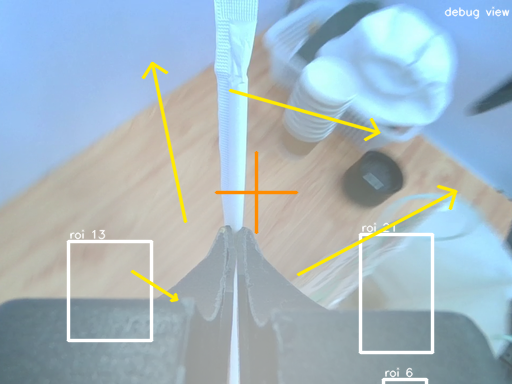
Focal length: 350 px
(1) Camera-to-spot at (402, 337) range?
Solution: 3.2 centimetres
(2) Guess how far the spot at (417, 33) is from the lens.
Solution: 63.9 centimetres
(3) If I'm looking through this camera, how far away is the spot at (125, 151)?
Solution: 61.0 centimetres
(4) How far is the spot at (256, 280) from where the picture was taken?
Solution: 9.0 centimetres
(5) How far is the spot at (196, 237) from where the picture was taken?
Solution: 56.9 centimetres
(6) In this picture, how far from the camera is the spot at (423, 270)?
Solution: 44.7 centimetres
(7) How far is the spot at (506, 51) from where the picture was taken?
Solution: 66.6 centimetres
